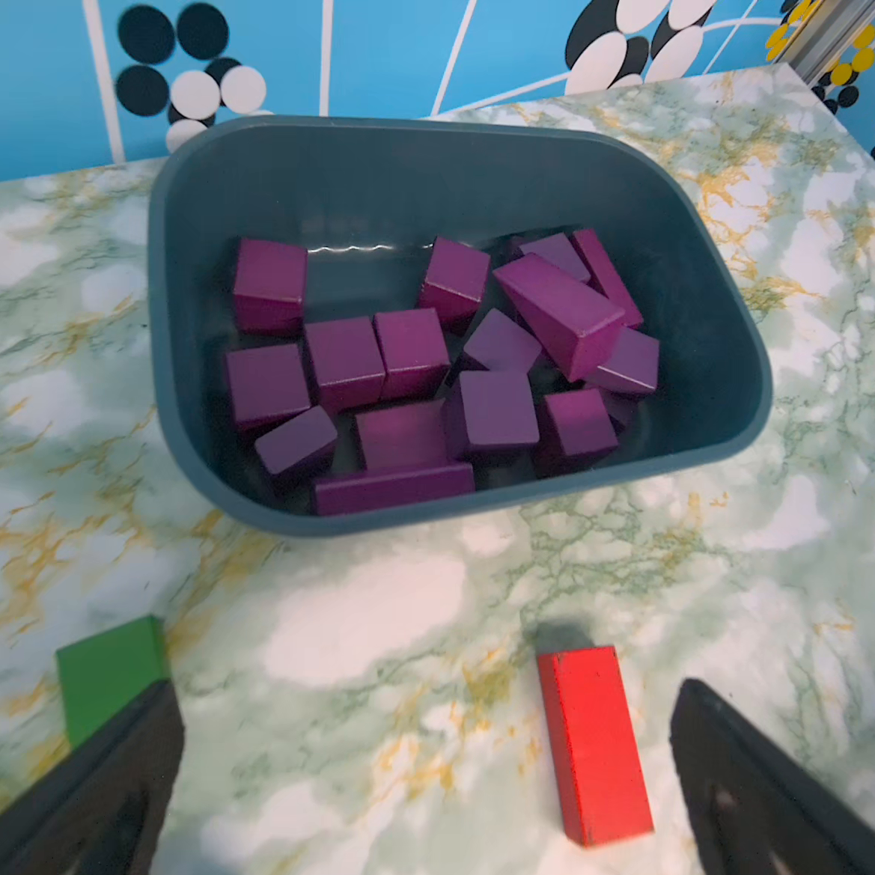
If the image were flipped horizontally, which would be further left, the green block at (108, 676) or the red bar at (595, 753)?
the red bar
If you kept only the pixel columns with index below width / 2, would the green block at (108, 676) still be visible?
yes
